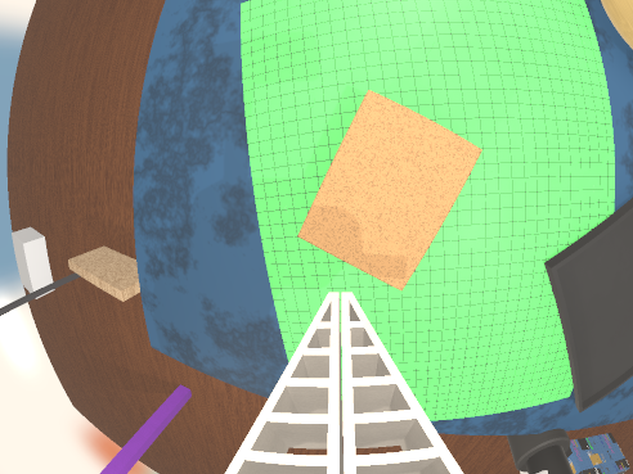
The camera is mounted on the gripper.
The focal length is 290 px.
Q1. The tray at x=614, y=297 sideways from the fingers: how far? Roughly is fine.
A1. right 29 cm

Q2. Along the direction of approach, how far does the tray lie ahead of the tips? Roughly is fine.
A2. 4 cm

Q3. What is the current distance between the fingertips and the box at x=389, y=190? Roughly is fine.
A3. 8 cm

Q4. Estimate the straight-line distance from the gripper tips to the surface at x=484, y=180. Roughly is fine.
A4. 16 cm

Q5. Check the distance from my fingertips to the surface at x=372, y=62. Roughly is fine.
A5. 19 cm

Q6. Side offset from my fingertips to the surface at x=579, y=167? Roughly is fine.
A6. right 21 cm

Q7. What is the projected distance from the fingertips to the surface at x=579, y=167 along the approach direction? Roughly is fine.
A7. 10 cm

